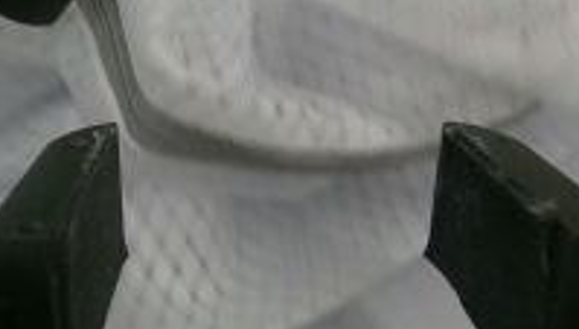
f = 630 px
Give me the difference in range between the spot at pixel (292, 39) and the spot at pixel (71, 315), the first being farther.
My estimate is 0.11 m.
How far from the camera would you say the spot at pixel (376, 193) is?
Around 0.18 m.
Estimate the distance that separates the spot at pixel (376, 193) and the spot at pixel (10, 327).
0.12 m
For this image, determine the depth of the spot at pixel (33, 225).
It's 0.07 m away.
